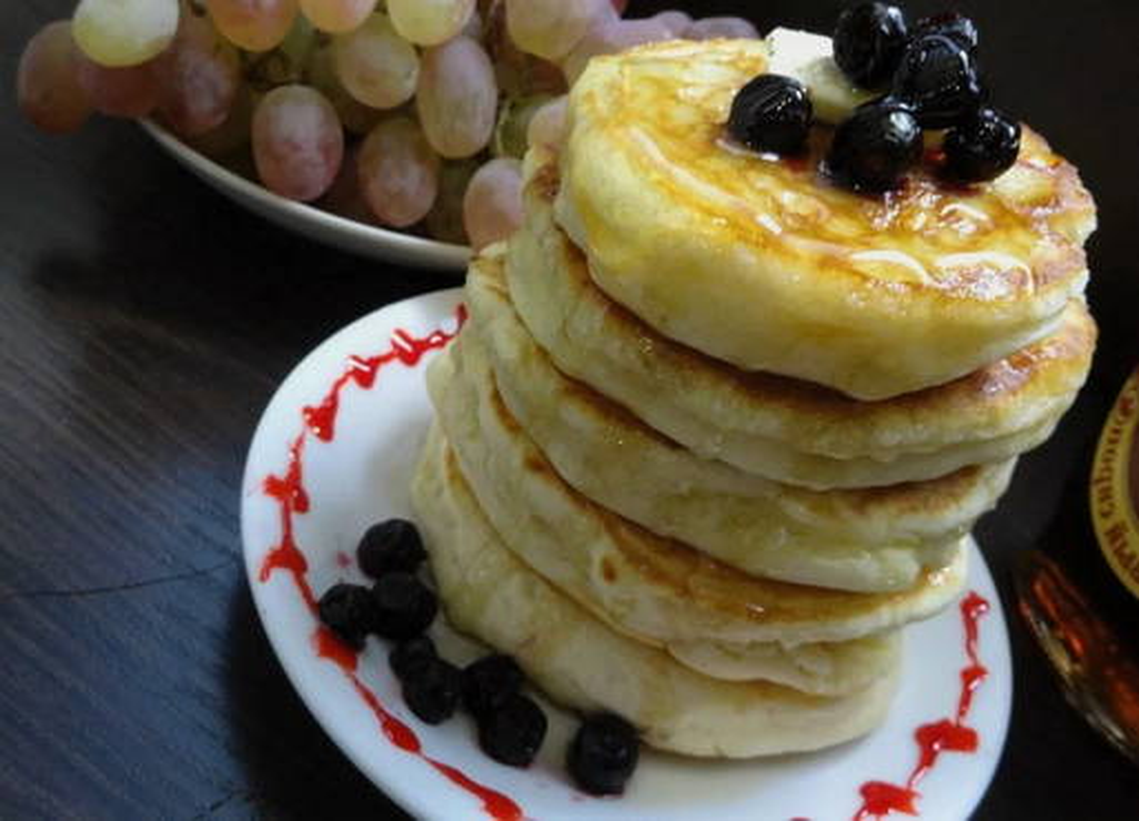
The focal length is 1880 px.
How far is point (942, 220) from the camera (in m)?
0.325
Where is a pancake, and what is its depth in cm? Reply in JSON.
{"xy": [778, 402], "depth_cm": 31.7}
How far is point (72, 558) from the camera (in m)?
0.377
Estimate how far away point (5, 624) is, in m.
0.359
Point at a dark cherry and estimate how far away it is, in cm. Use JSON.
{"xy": [875, 147], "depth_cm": 31.8}
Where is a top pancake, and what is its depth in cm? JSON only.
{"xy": [807, 236], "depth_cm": 31.2}
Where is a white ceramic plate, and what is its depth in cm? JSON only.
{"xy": [314, 216], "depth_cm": 44.1}
